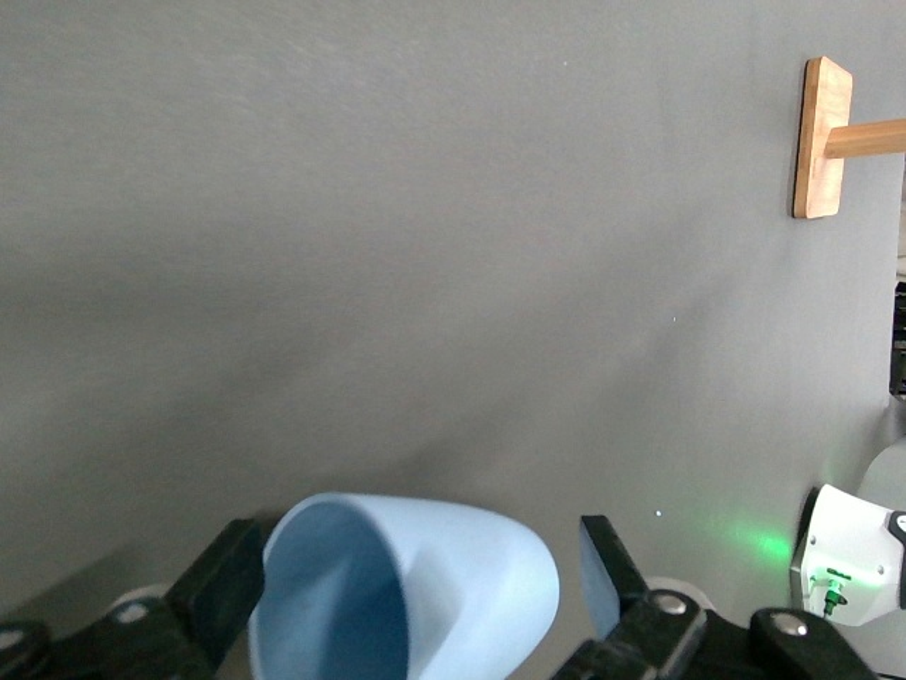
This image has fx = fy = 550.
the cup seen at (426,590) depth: 6 in.
